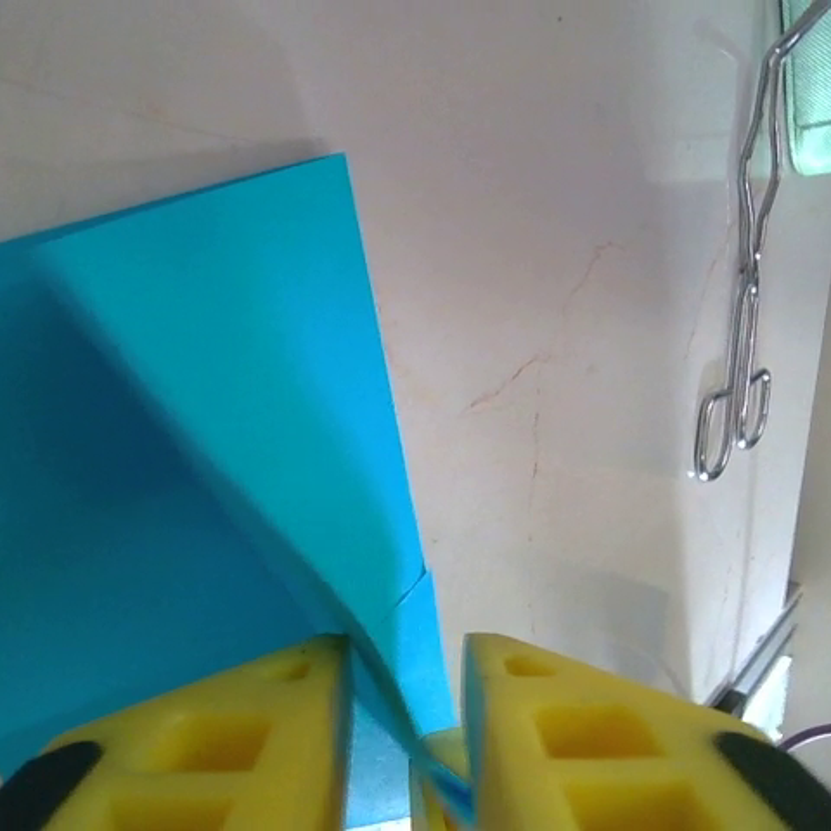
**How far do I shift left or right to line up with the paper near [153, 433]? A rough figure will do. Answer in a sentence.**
My estimate is 42 millimeters left.

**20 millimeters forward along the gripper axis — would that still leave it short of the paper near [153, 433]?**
yes

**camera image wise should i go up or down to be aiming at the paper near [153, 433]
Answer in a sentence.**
Move the hand up.

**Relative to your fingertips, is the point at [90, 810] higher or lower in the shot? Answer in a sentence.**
In the shot, the point at [90, 810] appears lower than the fingertips.

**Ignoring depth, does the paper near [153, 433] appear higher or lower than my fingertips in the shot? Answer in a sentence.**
The paper near [153, 433] is higher in the shot.

